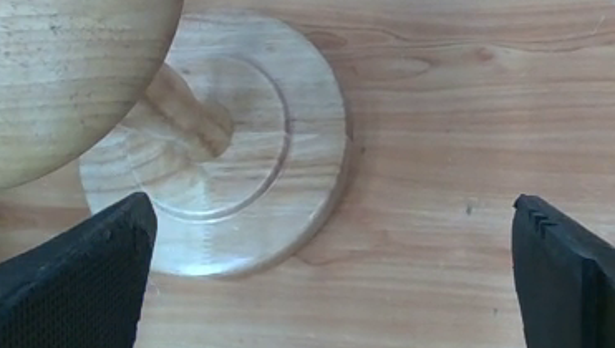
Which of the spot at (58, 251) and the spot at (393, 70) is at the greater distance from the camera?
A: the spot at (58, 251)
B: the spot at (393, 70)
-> B: the spot at (393, 70)
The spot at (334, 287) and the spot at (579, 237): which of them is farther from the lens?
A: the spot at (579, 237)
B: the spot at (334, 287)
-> B: the spot at (334, 287)
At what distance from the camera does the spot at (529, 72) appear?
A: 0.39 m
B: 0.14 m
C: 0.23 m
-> A: 0.39 m
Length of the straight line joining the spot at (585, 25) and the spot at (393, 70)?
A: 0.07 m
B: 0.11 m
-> B: 0.11 m
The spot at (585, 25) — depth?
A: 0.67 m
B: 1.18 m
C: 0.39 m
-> C: 0.39 m
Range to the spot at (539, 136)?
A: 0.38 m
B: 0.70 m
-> A: 0.38 m
